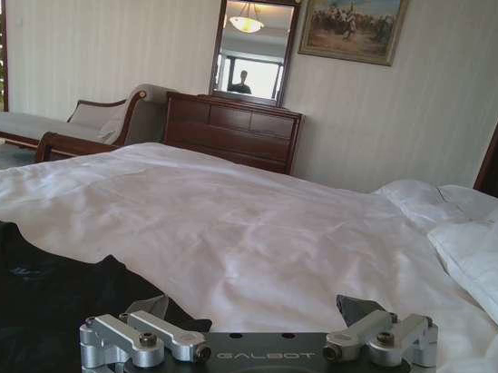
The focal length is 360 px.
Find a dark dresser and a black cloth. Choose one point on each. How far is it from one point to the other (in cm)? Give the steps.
Dark dresser: pixel (241, 132), depth: about 292.3 cm
Black cloth: pixel (21, 299), depth: about 39.9 cm
Offset in the image plane: about 86.6 cm
Depth offset = 292.3 - 39.9 = 252.4 cm
Total distance = sqrt(offset in the image plane^2 + depth offset^2) = sqrt(86.6^2 + 252.4^2) = 266.8 cm
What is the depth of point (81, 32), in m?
3.526
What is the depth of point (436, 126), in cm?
298.9
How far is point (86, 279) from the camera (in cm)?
44.8
